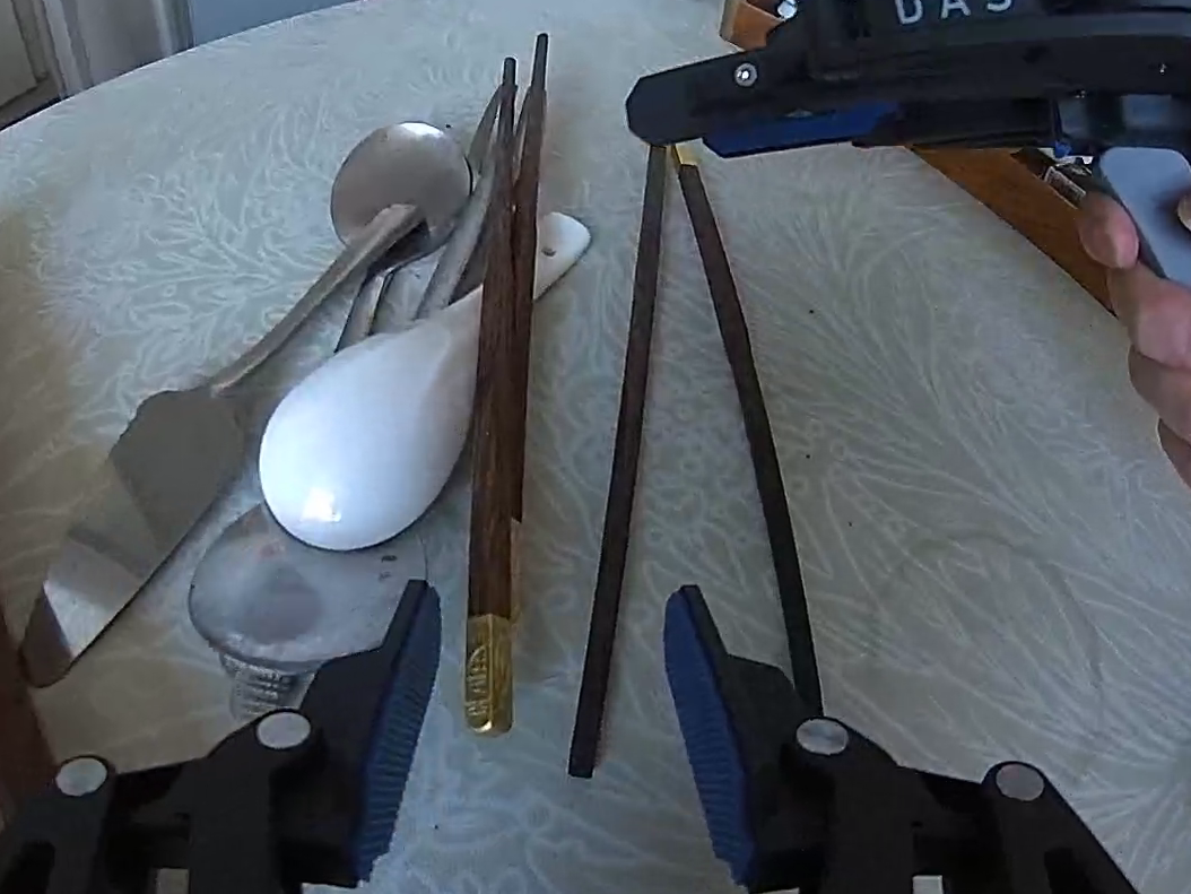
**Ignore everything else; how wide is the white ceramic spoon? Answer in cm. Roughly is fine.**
Probably around 5 centimeters.

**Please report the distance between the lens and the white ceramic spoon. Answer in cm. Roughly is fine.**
Somewhere near 14 centimeters.

